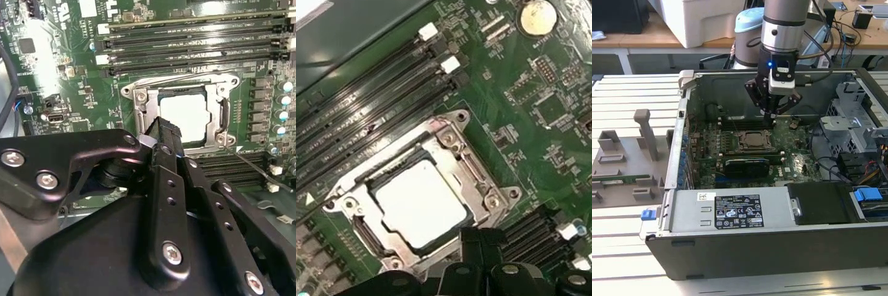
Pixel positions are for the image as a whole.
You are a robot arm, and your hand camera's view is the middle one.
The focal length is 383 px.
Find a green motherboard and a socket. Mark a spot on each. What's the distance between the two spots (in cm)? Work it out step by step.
Green motherboard: at (564, 123), depth ≈ 22.5 cm
Socket: at (422, 195), depth ≈ 22.1 cm
Offset across the image ≈ 9.3 cm
Depth offset = 22.5 - 22.1 = 0.4 cm
Straight-line distance = √(offset across the image² + depth offset²) = √(9.3² + 0.4²) = 9.3 cm
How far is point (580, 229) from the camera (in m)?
0.227
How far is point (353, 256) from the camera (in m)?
0.234
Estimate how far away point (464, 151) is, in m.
0.220
